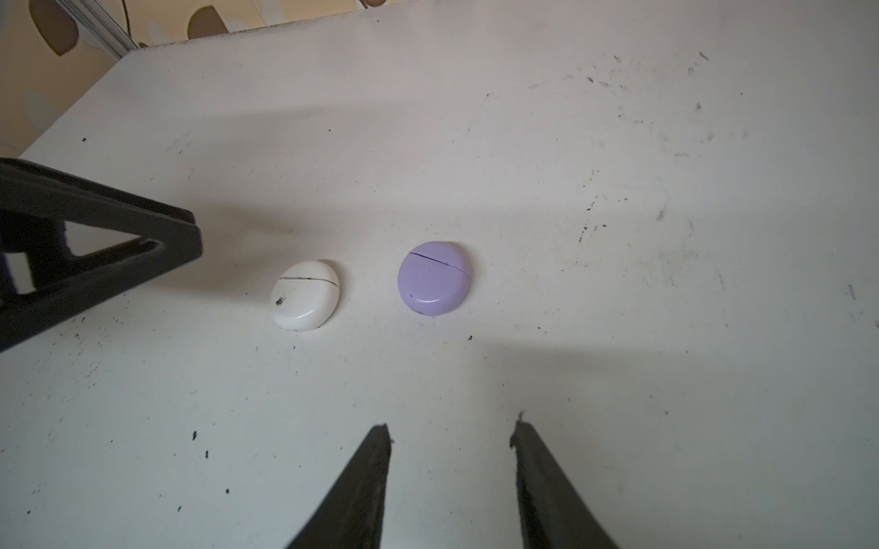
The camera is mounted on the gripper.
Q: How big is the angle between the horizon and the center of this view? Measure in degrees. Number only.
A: 59
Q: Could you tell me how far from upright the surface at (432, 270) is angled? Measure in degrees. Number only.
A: 85
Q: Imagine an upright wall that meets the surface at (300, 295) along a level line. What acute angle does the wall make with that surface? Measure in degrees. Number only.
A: 84
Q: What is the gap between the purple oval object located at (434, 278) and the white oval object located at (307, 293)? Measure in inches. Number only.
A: 1.9
